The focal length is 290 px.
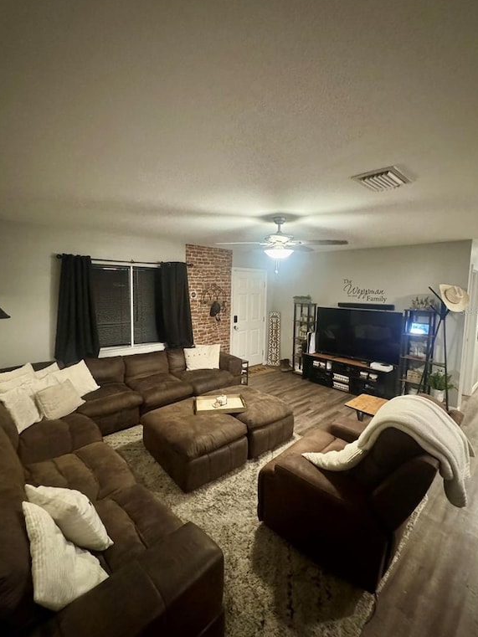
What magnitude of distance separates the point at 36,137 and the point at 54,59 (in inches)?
24.8

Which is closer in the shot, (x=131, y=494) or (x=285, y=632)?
(x=285, y=632)

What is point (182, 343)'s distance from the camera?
4952 mm

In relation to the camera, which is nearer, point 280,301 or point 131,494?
point 131,494

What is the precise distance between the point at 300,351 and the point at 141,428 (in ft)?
11.8

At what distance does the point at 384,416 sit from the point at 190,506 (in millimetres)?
1691

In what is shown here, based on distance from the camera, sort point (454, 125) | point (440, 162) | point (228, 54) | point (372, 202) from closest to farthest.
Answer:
point (228, 54)
point (454, 125)
point (440, 162)
point (372, 202)

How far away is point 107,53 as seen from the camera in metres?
0.86

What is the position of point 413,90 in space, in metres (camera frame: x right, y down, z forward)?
(0.61, -0.81, 1.01)

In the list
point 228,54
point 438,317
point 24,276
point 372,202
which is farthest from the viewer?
point 438,317

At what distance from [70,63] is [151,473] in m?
2.93

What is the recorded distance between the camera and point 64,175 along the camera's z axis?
1.85 meters

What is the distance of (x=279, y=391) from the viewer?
16.5ft

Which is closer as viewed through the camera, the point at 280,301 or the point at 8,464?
the point at 8,464

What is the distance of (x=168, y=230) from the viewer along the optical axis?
3735 millimetres

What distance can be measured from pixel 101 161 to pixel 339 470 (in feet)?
7.80

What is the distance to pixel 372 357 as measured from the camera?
481 cm

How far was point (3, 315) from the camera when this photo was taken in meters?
2.01

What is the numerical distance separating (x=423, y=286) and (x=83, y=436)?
481cm

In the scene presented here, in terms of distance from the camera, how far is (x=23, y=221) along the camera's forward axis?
3396 millimetres

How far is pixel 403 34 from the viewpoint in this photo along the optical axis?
2.59ft

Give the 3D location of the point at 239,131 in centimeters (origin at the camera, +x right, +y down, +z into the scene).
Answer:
(0, -85, 130)

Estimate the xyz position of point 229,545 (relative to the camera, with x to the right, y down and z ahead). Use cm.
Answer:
(-7, 156, 204)
